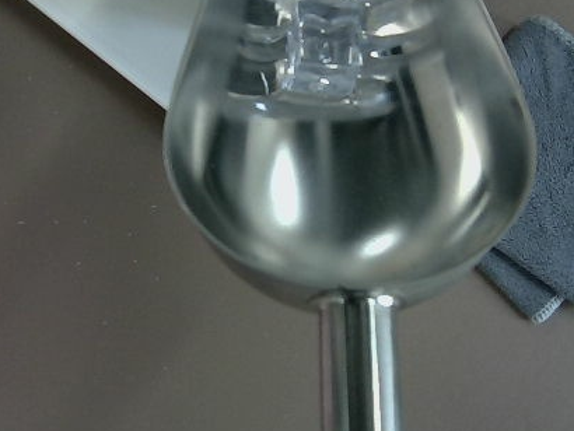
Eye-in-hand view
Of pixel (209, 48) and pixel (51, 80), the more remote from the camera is pixel (51, 80).
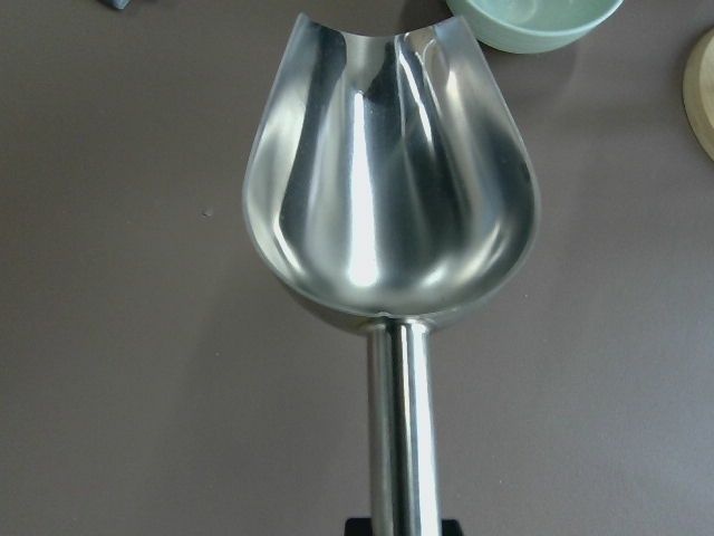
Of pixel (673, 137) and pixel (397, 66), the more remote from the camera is pixel (673, 137).
